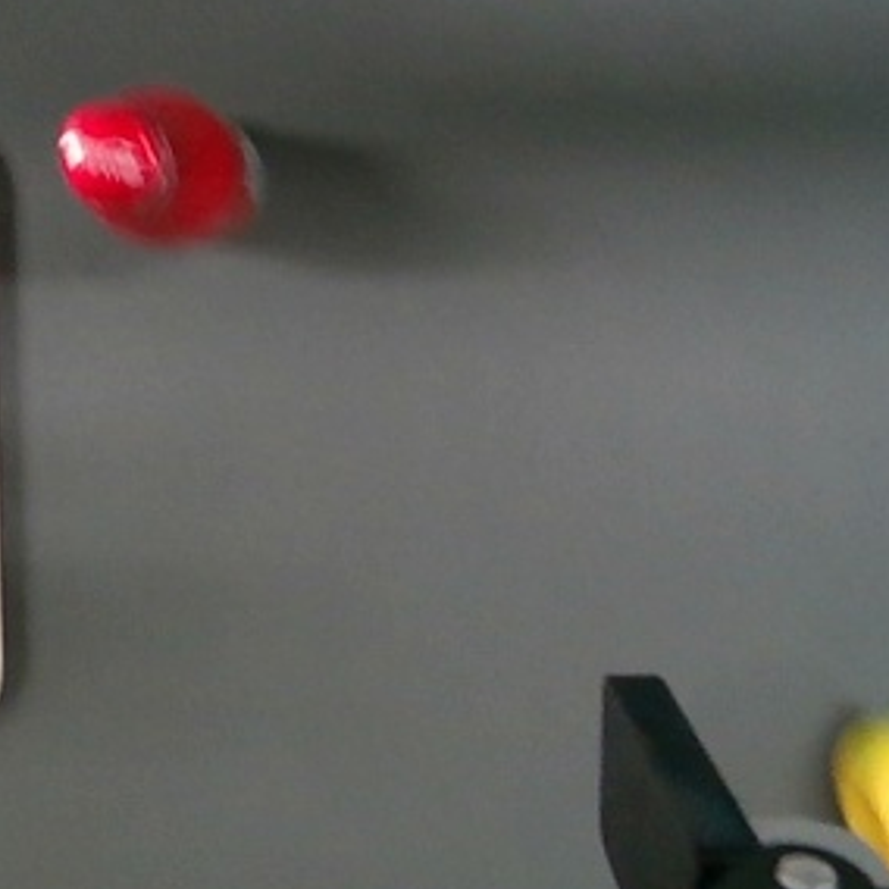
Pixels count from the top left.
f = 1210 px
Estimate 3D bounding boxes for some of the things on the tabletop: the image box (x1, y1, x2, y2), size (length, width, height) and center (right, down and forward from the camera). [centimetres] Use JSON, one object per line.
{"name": "red ball", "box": [56, 88, 257, 244], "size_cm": [4.6, 4.4, 17.9], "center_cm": [-8.8, -9.2, 40.4]}

